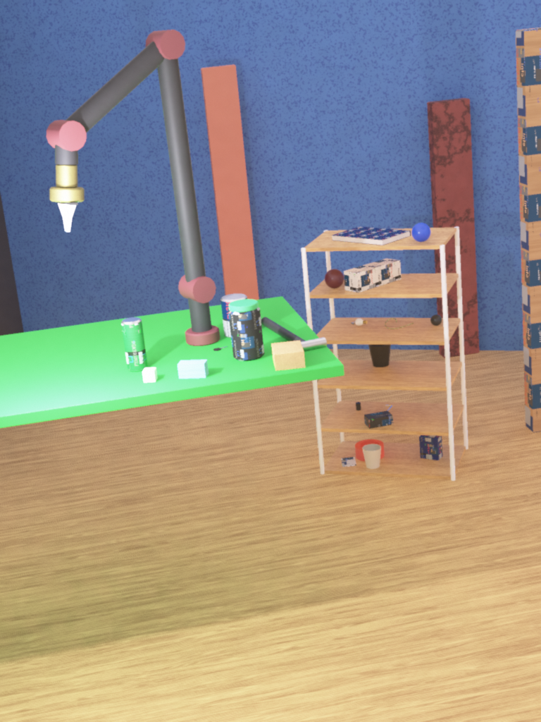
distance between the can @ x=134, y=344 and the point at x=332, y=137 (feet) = 9.4
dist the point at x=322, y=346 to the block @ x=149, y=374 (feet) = 1.5
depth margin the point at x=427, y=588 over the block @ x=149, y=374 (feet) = 2.0
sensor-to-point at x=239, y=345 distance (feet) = 9.4
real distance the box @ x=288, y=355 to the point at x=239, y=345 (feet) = 0.5
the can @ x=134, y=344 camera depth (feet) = 9.3
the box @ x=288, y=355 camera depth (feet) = 9.0
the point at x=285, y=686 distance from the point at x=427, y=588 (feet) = 2.1
